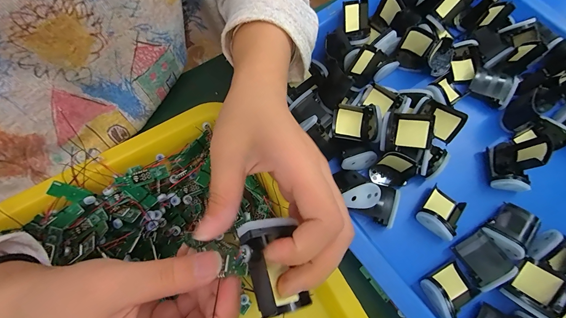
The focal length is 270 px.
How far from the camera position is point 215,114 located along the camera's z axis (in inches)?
10.06

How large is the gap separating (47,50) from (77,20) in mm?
28

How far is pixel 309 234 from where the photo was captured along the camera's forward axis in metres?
0.121

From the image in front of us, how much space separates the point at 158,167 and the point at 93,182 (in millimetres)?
55

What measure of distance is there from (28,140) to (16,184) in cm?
5.9

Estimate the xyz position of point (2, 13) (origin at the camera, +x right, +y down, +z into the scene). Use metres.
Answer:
(-0.151, -0.078, 0.145)

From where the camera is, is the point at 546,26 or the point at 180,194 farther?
the point at 546,26

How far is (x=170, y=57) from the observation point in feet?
0.844

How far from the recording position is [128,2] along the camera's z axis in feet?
0.656

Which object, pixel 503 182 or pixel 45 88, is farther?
pixel 503 182

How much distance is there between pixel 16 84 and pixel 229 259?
0.189 metres

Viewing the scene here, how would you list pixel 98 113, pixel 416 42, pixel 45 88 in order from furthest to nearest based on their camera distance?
pixel 416 42, pixel 98 113, pixel 45 88

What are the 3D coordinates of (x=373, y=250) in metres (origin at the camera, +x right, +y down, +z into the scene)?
(0.072, 0.073, 0.214)

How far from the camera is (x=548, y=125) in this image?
275 mm

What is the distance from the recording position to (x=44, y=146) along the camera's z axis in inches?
8.71

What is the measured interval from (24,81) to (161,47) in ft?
0.330

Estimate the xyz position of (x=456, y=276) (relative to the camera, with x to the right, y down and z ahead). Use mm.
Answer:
(155, 105, 239)

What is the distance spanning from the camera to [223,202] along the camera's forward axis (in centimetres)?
14.6

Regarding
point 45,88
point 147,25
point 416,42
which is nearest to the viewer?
point 45,88

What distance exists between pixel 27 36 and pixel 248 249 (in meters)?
0.183

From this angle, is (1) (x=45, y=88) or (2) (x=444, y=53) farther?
(2) (x=444, y=53)

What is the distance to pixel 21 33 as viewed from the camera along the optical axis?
0.158 meters

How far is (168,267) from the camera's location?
0.435 feet
